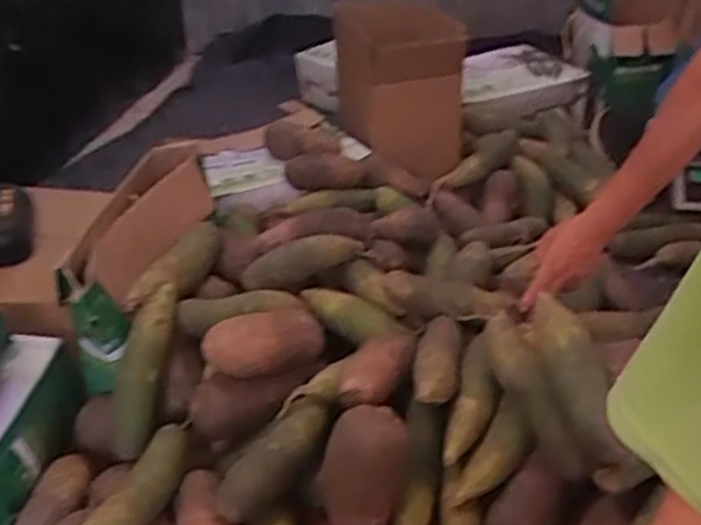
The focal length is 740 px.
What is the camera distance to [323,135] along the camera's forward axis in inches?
63.13

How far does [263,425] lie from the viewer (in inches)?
37.09

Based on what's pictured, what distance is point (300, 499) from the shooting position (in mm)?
843

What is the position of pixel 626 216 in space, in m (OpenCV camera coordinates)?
(0.366, -0.062, 1.012)

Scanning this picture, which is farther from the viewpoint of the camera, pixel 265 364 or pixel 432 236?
pixel 432 236

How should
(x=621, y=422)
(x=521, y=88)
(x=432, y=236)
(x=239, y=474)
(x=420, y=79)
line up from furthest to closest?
1. (x=521, y=88)
2. (x=420, y=79)
3. (x=432, y=236)
4. (x=239, y=474)
5. (x=621, y=422)

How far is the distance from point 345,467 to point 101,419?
0.363 metres

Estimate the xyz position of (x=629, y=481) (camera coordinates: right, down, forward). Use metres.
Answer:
(0.286, 0.225, 0.783)

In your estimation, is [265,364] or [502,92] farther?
[502,92]

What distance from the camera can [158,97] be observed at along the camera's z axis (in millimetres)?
2231

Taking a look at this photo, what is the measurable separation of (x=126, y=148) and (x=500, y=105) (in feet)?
3.399

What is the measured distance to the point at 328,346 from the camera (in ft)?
3.273

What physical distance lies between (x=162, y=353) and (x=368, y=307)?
0.297 metres

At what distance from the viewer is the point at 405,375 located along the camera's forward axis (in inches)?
35.12

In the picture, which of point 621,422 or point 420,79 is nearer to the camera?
point 621,422

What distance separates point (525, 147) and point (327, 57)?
3.003 feet

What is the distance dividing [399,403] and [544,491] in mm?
186

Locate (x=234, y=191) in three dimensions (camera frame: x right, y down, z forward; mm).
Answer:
(-222, -137, 1412)

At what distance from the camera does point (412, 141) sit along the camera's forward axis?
1.498m

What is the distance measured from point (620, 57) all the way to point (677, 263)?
0.677 meters

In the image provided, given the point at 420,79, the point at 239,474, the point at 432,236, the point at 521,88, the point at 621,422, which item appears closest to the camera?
the point at 621,422

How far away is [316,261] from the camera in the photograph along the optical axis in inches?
43.47

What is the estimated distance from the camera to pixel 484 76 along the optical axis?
1.910 meters
